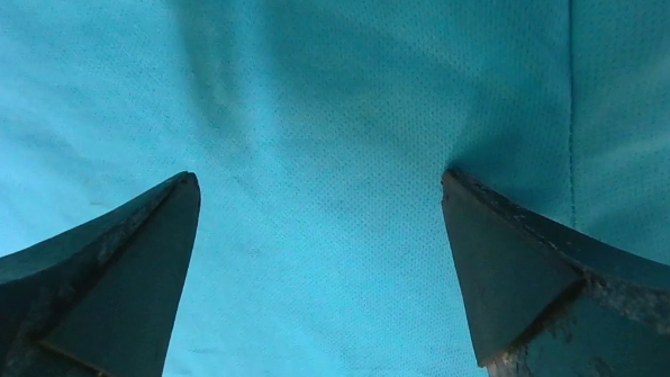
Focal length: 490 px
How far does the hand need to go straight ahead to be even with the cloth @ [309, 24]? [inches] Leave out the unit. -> 0.9
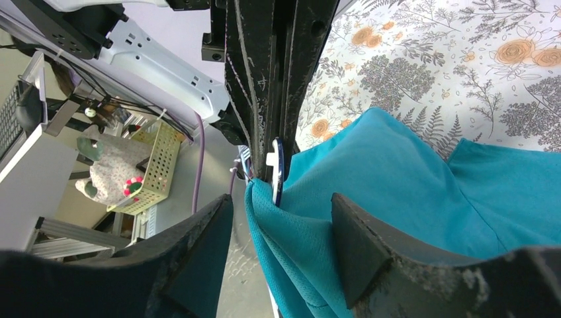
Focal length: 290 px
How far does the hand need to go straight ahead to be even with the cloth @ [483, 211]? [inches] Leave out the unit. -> 3.0
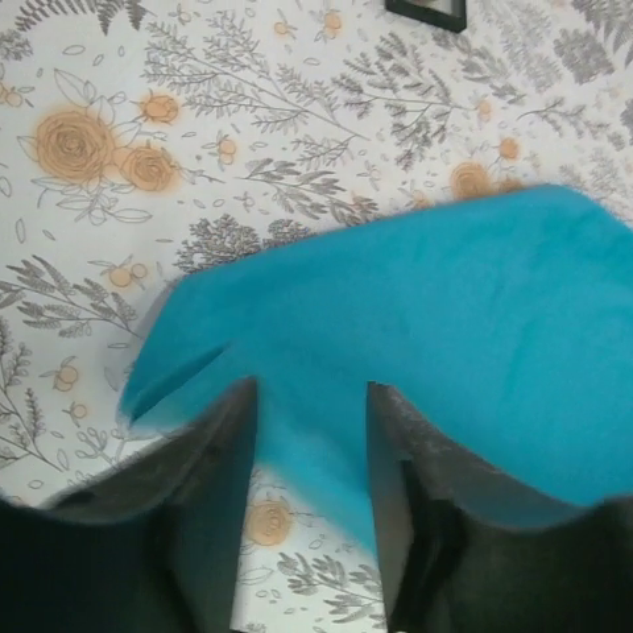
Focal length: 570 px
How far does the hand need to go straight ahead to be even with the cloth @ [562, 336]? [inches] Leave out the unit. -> 7.9
